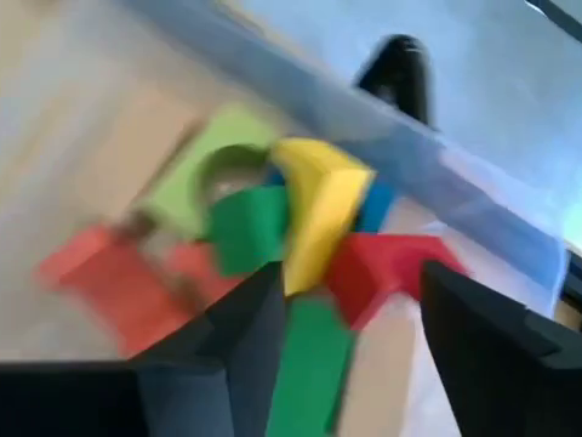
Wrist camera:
(1) Which would be the incorrect pick if the instruction was 'take the one on the left in this view', the red block at (375, 268) or the green block at (247, 216)?
1. the red block
2. the green block
Solution: 1.
(2) From the camera's view, would pushing the green block at (247, 216) on its right side make it slide toward the red block at (375, 268)?
1. yes
2. no
Solution: 2.
